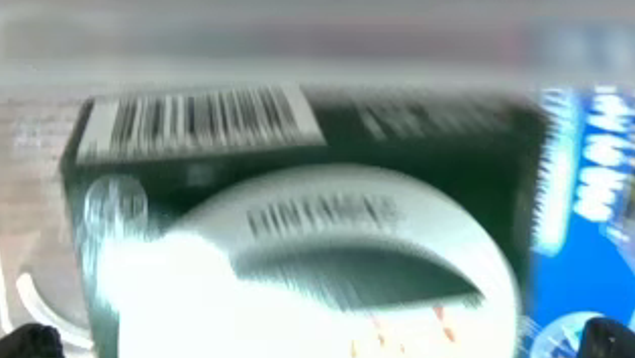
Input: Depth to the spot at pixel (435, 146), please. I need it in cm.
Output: Around 8.6 centimetres.
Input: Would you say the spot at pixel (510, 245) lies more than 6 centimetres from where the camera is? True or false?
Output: True.
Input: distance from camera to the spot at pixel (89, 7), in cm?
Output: Looks like 13.3 centimetres.
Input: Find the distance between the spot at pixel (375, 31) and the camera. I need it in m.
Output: That's 0.143 metres.
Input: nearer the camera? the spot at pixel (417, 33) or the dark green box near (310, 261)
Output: The dark green box near (310, 261) is closest.
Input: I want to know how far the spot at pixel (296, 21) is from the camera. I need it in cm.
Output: The depth is 14.0 centimetres.
